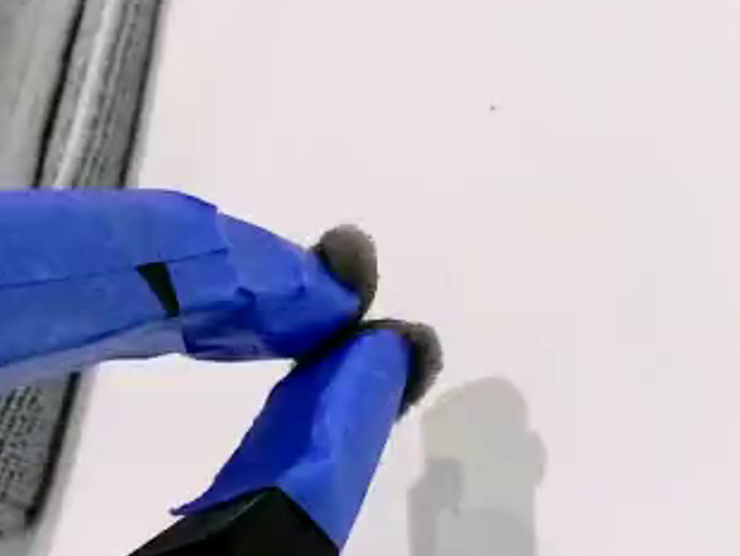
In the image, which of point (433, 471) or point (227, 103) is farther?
point (227, 103)

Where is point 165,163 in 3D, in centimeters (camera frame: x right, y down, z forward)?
(-4.7, -2.6, 25.3)

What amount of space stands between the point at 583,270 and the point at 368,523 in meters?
0.053

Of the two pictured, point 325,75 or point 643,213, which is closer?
point 643,213

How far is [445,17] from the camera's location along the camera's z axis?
0.195 metres

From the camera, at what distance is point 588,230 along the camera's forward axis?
0.509 ft

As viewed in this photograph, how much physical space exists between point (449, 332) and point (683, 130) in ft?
0.159

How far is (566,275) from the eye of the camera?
15.6 cm

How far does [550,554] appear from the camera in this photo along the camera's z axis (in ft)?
0.473

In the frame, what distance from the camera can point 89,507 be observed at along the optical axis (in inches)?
8.93

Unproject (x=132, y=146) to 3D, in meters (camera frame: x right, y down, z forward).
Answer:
(-0.058, -0.032, 0.270)

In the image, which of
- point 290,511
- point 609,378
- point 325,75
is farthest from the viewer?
point 325,75

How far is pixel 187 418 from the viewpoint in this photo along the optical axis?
21.2 cm

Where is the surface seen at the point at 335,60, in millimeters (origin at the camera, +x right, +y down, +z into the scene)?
(-7, -44, 216)

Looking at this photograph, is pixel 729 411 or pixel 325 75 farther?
pixel 325 75

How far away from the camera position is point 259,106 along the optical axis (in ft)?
0.758

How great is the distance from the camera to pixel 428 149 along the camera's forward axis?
18.7 centimetres

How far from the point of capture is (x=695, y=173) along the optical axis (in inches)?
5.67

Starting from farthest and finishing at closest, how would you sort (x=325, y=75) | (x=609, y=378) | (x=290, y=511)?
(x=325, y=75) > (x=609, y=378) > (x=290, y=511)

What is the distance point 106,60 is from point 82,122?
0.017m

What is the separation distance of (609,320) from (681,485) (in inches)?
1.01
